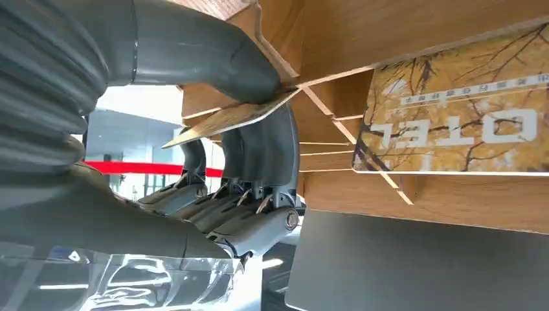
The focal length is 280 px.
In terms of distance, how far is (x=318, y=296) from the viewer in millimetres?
248

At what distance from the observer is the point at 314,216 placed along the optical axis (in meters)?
0.282

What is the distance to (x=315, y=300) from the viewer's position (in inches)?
9.81
